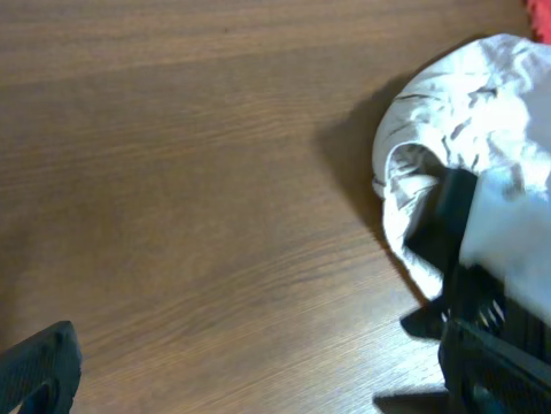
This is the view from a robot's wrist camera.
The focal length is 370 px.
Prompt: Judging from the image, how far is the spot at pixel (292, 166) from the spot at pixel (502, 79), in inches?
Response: 13.5 in

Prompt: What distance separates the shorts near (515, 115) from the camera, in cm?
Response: 51.0 cm

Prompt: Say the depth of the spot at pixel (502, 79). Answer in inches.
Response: 20.7 in

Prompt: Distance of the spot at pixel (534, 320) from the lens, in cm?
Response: 15.8 cm

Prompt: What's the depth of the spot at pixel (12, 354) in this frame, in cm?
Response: 7.2 cm

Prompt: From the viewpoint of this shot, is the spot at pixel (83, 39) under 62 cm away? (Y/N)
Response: Y

